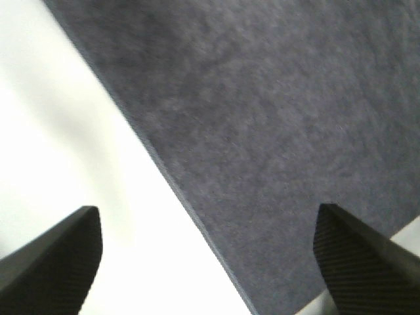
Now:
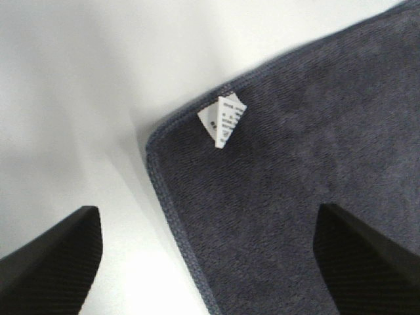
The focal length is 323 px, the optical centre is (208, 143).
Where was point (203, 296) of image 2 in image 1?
[83, 55]
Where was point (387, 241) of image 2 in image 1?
on the gripper
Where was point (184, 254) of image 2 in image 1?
[59, 20]
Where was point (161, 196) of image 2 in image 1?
out of view
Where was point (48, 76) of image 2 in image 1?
out of view
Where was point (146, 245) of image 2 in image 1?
[29, 13]
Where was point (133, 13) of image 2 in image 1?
out of view
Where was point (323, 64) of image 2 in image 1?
out of view
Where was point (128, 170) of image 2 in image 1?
out of view
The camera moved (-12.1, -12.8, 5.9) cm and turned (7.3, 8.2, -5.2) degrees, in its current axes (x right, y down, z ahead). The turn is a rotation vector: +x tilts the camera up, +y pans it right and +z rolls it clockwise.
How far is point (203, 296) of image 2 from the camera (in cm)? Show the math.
Match in image 1: (83, 55)
Lens distortion: small
With the camera's turn undone = (83, 55) rotated by (-7.3, -8.2, 5.2) degrees = (38, 80)
Shift in y = 80 - 296 = -216 px
Pixels from centre = 80 - 143 = -63 px
Depth = (focal length * move down - pixels from centre * move ahead) / shift = (323 * (-12.8) - (-63) * 5.9) / (-216) = (-4134.4 - (-371.7)) / (-216) = -3762.7 / (-216) = 17.4 cm
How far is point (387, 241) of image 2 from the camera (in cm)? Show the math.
Match in image 1: it moves with the camera, so can't triangulate
Estimated depth ~ 9.2 cm
